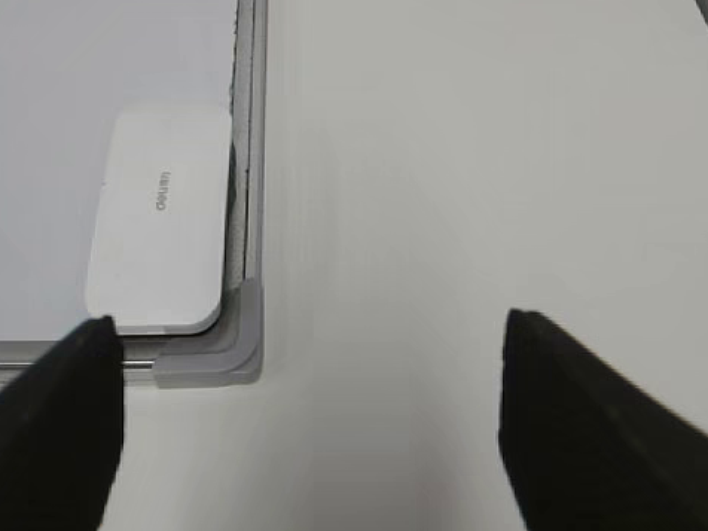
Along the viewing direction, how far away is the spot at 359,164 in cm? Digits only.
40.7
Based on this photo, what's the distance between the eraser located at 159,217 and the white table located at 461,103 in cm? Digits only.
19.8
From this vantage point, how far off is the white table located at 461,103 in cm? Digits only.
43.5
